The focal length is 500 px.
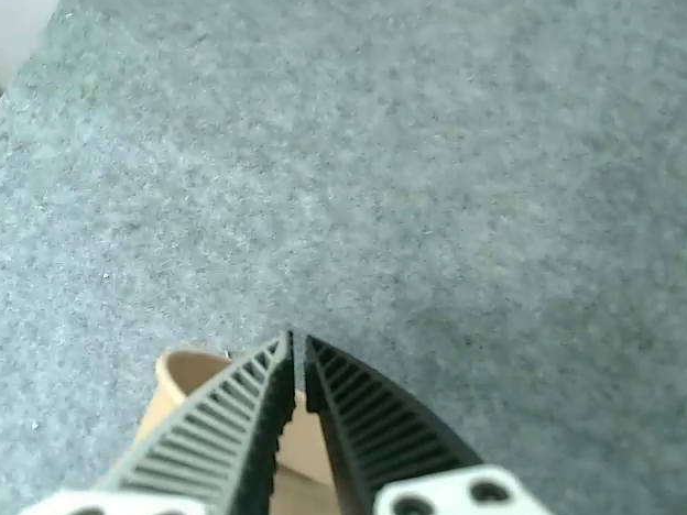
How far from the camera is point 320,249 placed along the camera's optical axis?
0.20m

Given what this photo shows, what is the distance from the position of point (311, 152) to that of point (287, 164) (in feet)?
0.04

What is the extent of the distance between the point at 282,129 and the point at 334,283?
0.242 feet

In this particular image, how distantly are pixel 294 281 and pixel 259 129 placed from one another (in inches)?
2.83

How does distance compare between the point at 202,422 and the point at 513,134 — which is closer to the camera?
the point at 202,422

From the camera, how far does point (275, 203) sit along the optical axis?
0.21 m

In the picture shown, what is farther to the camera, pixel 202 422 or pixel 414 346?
pixel 414 346

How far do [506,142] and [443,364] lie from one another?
3.51 inches

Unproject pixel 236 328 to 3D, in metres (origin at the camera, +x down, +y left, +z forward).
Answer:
(0.028, 0.043, 0.200)

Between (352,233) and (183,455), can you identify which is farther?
(352,233)

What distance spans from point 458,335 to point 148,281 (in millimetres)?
131

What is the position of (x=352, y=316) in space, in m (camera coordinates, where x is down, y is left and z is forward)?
(0.022, -0.004, 0.190)

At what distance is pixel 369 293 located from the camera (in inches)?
7.54

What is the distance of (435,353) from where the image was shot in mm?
179

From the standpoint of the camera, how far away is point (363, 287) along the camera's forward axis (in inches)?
7.59

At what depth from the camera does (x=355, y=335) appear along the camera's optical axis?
0.616ft

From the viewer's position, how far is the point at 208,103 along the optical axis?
23.1 centimetres

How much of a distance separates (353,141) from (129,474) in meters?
0.16

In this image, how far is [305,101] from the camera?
21.9 centimetres

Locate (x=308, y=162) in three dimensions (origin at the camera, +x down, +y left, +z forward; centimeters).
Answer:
(-4.0, 1.5, 21.1)

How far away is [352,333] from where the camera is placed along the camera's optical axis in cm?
18.8
